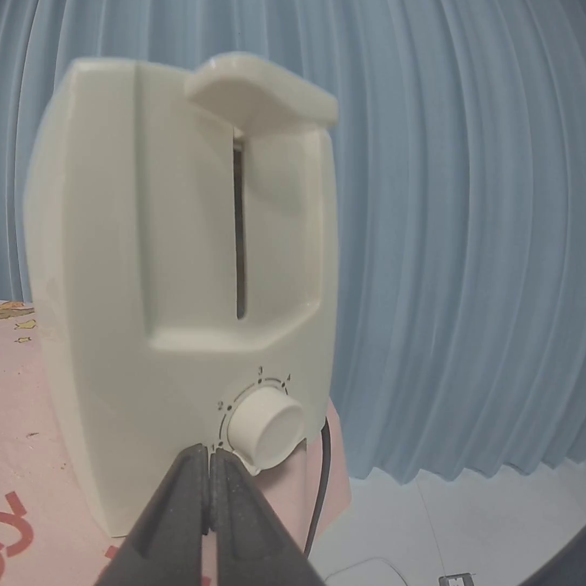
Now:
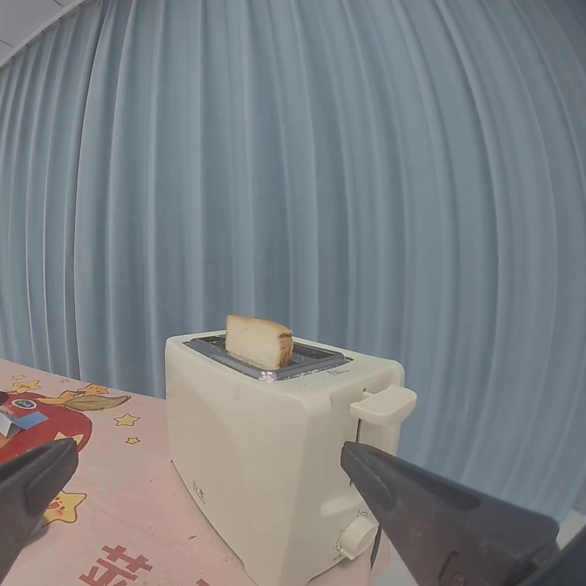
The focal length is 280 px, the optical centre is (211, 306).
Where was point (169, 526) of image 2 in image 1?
[11, 420]
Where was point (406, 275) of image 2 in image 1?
[368, 191]
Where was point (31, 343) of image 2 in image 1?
out of view
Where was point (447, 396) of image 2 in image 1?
[413, 325]
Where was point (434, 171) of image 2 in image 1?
[400, 84]
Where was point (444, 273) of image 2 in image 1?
[410, 189]
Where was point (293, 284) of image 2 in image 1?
hidden
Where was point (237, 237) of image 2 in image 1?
hidden
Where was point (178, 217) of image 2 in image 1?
hidden
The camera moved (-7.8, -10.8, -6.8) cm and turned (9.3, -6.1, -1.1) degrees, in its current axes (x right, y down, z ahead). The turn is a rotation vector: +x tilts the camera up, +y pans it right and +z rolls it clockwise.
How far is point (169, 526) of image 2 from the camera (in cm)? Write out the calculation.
In image 1: (11, 420)
Lens distortion: too large to triangulate
Depth by eye ≈ 21.9 cm
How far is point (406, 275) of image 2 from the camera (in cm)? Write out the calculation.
In image 1: (368, 191)
Lens distortion: too large to triangulate
Depth by eye ≈ 75.2 cm
